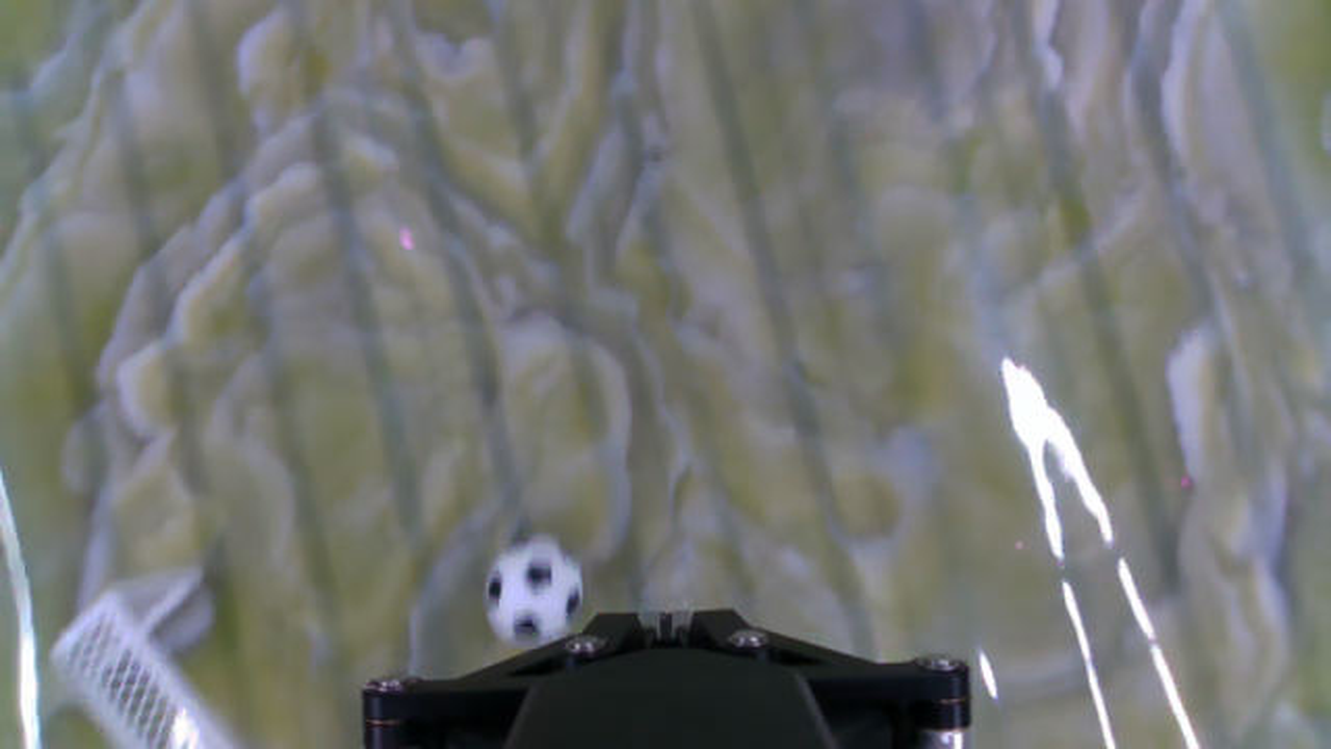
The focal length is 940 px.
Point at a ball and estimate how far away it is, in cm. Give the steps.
Pixel: (533, 583)
Opposite edges: (485, 591), (581, 591)
Span in the image = 581 - 485 = 96 px
Real span ≈ 3.4 cm
Distance from the camera = focal length * real span / span in the image = 940 * 3.4 / 96 = 33.3 cm
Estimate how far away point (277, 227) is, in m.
0.373
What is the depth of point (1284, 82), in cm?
36.4
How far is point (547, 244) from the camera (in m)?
0.370
